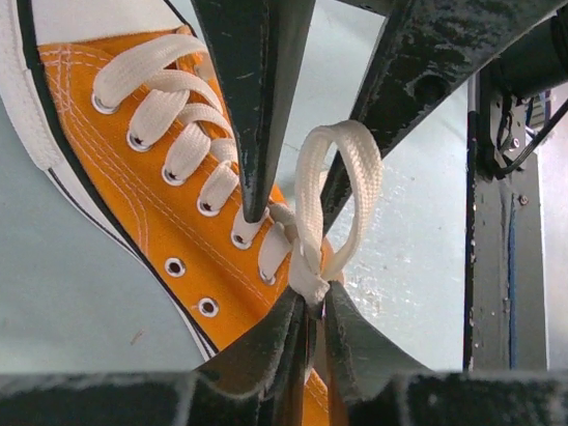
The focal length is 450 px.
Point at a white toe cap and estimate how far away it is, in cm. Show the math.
Pixel: (79, 11)
Edge pixels: (33, 15), (175, 15)
Apparent size = 175 - 33 = 142 px
Real size ≈ 5.0 cm
Depth = focal length · real size / apparent size = 450 · 5.0 / 142 = 15.8 cm
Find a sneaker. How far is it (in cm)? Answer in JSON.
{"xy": [104, 73], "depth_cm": 15.0}
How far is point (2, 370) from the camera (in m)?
0.16
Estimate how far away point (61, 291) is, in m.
0.17
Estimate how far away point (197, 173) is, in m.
0.17
